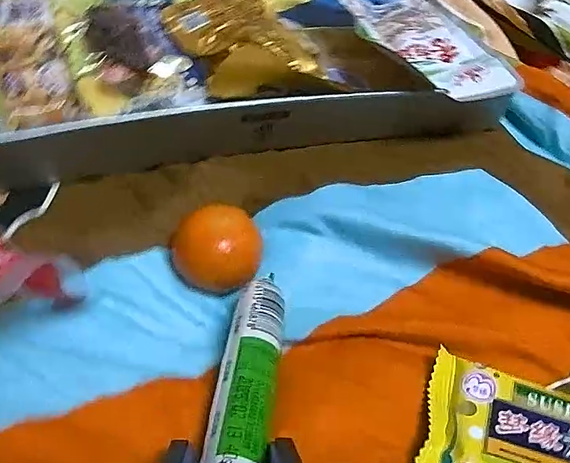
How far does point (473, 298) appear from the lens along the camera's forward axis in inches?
8.38

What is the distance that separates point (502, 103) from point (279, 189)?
15.5 cm

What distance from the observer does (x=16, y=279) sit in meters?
0.148

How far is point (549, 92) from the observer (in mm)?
325

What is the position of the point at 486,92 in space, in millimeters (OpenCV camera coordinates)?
(102, -72, 278)

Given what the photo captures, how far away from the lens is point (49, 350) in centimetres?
17.4

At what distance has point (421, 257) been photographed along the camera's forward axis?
22.4 centimetres

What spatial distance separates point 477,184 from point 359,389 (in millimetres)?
132

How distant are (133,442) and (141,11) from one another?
26.0cm

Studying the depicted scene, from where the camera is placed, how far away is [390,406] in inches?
6.74

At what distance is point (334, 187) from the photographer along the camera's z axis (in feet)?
0.795

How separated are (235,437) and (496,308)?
0.122 m

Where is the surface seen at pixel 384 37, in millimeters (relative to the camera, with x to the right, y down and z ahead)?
(54, -105, 297)

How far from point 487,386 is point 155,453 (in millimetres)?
105

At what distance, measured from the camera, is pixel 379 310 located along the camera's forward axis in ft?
0.683

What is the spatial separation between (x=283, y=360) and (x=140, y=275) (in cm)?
6.3

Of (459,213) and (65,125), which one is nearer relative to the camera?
(65,125)

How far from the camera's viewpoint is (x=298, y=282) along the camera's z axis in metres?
0.214

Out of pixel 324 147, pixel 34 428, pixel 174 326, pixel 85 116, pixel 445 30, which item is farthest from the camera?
pixel 445 30

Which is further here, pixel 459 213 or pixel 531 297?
pixel 459 213

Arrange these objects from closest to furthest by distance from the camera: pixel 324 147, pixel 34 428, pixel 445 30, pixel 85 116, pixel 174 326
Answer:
1. pixel 34 428
2. pixel 174 326
3. pixel 85 116
4. pixel 324 147
5. pixel 445 30

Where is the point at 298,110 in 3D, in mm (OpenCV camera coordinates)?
(7, -54, 254)

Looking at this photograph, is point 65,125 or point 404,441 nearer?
point 404,441
